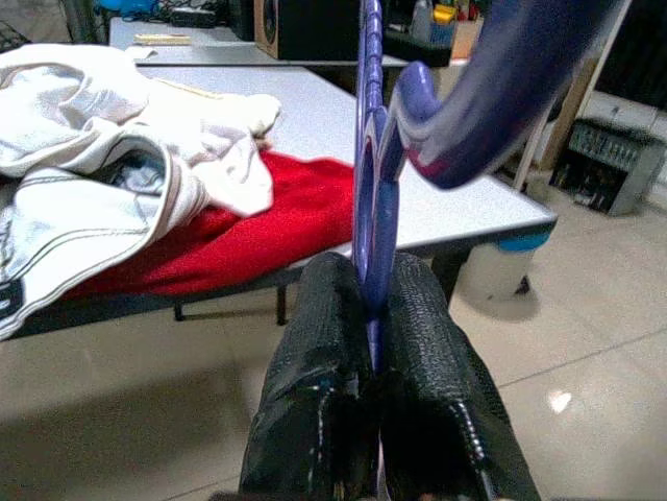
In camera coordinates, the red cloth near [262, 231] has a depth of 0.30 meters.
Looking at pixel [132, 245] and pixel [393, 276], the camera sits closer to pixel [393, 276].
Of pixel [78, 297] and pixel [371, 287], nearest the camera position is pixel [371, 287].
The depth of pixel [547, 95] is 0.04 meters.
